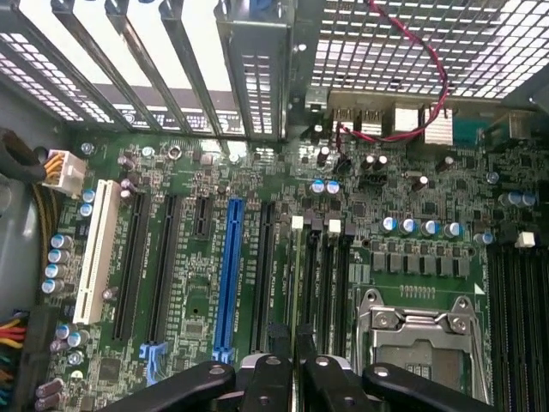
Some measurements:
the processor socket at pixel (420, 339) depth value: 196 mm
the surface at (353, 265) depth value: 210 mm
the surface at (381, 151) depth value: 224 mm
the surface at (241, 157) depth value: 225 mm
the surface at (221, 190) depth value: 218 mm
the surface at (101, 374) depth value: 199 mm
